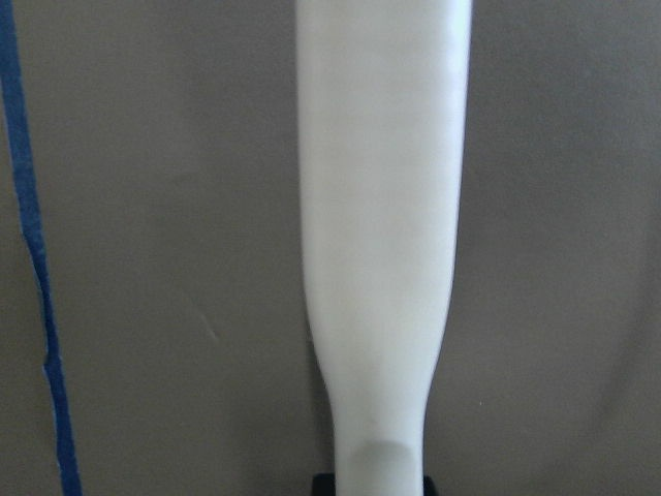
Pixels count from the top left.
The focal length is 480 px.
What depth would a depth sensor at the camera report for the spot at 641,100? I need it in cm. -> I'd estimate 19.4 cm.
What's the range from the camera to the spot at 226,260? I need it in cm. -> About 21.4 cm from the camera.
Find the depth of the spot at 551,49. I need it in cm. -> It's 19.1 cm away.
